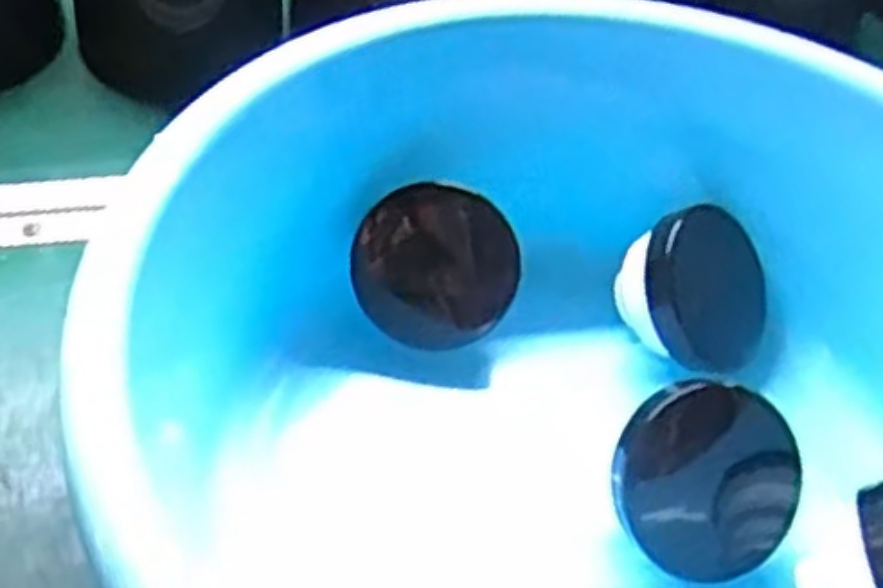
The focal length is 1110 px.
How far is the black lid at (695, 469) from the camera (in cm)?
46.6
